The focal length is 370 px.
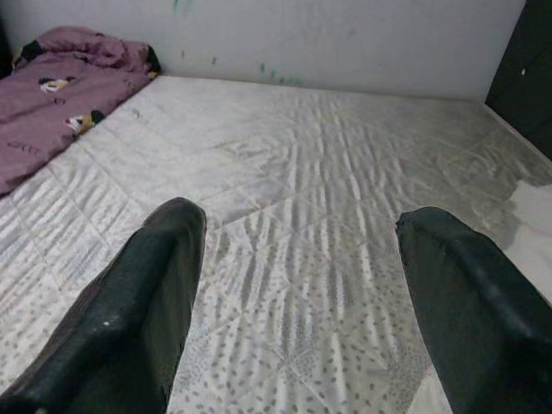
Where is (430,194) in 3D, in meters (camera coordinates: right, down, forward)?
(0.353, -0.028, 0.843)

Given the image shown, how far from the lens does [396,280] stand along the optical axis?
0.624m

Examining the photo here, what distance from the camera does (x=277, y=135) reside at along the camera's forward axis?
3.373 ft

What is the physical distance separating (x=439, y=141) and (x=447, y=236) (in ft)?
3.615

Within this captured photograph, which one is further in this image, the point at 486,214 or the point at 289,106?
the point at 289,106

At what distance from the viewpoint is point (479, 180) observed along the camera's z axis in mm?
910

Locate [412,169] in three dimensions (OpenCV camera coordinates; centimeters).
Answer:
(34.5, -9.4, 93.1)

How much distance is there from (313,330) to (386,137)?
0.710m

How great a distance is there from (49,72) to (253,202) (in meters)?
0.966

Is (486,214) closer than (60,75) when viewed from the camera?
Yes

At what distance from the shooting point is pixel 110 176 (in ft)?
2.697

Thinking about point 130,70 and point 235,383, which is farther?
point 130,70

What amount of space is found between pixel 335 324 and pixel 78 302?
52.3 centimetres

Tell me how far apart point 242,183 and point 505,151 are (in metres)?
0.768

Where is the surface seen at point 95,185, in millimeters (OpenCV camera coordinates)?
(-391, -46, 791)

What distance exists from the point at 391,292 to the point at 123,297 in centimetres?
59.7

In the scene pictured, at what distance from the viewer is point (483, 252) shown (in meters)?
0.072

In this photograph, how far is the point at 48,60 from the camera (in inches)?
50.75

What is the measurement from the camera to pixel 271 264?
24.97 inches

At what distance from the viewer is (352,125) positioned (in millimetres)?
1118

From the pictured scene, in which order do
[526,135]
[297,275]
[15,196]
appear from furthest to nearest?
[526,135] > [15,196] > [297,275]

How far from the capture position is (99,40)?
128.7 centimetres

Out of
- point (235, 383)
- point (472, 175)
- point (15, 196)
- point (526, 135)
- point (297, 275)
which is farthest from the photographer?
point (526, 135)
